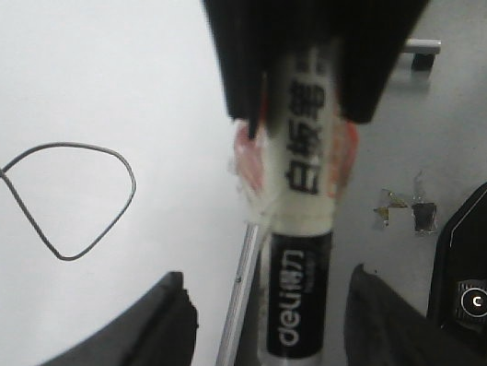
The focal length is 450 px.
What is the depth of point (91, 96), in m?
0.308
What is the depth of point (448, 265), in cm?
90.9
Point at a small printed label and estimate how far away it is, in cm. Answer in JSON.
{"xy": [299, 258], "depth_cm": 9.1}
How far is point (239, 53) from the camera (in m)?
0.070
